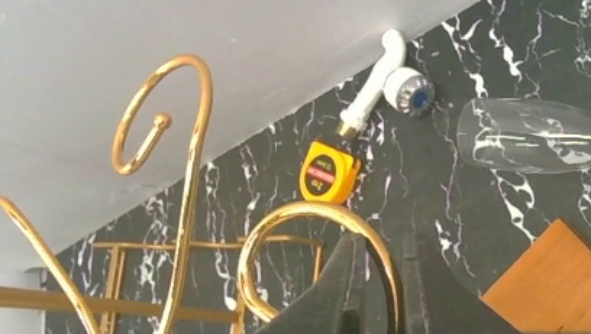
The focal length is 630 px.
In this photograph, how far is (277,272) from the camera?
0.640 m

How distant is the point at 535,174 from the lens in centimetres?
46.1

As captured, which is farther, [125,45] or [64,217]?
[64,217]

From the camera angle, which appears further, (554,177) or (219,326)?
(219,326)

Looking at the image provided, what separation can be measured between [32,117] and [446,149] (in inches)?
15.54

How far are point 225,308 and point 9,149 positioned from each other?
273 millimetres

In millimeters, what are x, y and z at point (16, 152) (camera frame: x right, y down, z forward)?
(-282, -15, 697)

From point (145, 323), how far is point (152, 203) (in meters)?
0.147

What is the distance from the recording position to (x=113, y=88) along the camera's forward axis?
615mm

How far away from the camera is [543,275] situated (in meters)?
0.431

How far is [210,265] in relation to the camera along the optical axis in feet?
2.348

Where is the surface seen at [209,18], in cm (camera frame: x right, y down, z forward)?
(-6.9, -12.5, 54.1)

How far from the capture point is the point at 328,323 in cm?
8.9

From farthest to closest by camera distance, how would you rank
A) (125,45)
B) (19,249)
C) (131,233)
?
1. (19,249)
2. (131,233)
3. (125,45)

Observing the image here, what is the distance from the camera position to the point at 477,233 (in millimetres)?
487

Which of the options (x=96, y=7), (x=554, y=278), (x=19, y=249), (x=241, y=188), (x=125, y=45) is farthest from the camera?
(x=19, y=249)

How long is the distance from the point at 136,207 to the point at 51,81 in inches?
11.06

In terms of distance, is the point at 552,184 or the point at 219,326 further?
the point at 219,326

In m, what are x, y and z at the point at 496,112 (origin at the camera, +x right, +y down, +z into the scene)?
(0.165, -0.045, 0.498)

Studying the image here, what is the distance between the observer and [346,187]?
0.584 m

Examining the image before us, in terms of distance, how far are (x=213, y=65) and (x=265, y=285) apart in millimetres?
223

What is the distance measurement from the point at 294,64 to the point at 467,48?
6.65 inches

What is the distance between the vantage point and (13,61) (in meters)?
0.568
